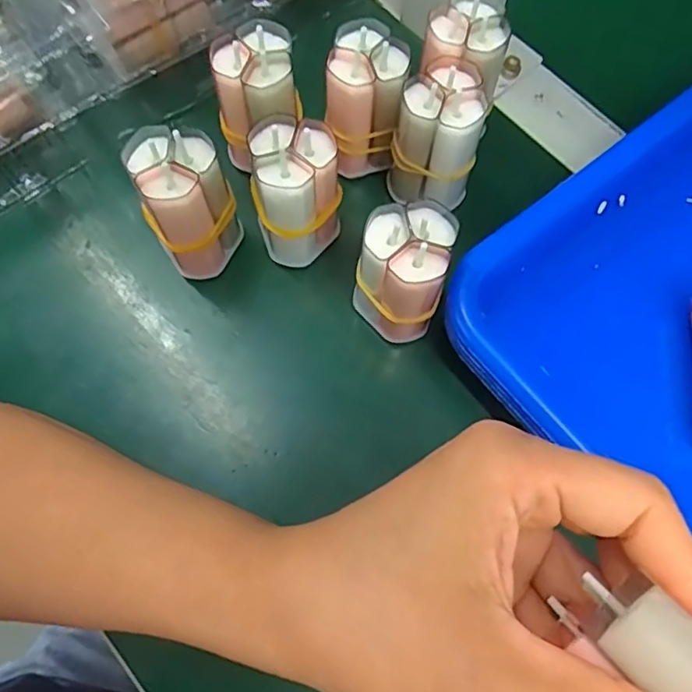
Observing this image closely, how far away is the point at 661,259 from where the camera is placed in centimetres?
26.8

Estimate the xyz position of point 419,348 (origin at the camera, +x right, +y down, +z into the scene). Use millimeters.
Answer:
(34, 1, 270)

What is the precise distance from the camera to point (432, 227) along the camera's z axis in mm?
220

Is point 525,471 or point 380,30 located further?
point 380,30

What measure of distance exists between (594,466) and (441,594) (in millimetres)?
51

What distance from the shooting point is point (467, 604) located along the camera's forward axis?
0.136m

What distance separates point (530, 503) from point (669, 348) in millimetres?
156

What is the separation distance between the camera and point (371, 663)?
134 mm

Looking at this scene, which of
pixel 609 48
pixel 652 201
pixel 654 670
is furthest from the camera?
pixel 609 48

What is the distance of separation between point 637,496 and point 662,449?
4.70 inches

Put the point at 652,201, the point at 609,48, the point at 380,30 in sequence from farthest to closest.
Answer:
the point at 609,48 > the point at 652,201 > the point at 380,30

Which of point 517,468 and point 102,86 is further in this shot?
point 102,86

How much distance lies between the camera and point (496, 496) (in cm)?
14.3

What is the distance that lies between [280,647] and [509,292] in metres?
0.162

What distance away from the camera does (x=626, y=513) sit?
14.7 cm

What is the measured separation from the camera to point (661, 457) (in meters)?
0.248

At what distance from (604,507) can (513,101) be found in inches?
9.16

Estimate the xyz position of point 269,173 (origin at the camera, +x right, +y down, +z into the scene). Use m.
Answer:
(-0.029, -0.066, 0.225)

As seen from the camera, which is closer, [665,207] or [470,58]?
[470,58]

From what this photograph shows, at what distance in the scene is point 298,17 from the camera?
1.017 ft

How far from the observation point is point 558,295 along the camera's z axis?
9.99 inches

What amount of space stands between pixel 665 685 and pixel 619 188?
8.04 inches

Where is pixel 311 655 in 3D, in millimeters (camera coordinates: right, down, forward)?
(-8, 74, 141)
